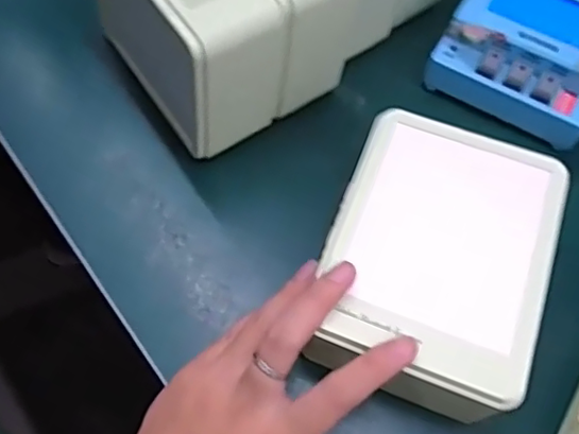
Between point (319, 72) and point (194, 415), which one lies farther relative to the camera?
point (319, 72)

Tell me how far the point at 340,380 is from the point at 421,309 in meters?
0.054

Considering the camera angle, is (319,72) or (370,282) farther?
(319,72)

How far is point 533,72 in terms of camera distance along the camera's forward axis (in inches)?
15.70

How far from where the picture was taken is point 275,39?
33.4 cm

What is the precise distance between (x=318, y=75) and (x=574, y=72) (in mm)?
151

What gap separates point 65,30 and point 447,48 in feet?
1.022

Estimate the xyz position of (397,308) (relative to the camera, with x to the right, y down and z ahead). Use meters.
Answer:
(0.050, 0.043, 0.301)

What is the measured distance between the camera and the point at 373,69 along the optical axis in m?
0.434

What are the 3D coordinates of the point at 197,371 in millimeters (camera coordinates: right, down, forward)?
(-47, 78, 309)

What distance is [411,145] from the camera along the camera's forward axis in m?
0.346

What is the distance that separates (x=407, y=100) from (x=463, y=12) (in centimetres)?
6.4

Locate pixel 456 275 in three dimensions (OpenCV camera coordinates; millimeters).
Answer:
(81, 29, 315)

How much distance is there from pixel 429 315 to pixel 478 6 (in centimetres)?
21.4

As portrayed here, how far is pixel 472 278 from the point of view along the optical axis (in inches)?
12.38

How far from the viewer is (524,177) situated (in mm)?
342

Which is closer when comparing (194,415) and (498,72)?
(194,415)

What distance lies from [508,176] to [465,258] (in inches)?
2.16

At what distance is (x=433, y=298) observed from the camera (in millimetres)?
307

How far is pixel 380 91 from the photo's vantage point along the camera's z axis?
0.428 meters

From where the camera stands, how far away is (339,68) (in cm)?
40.6
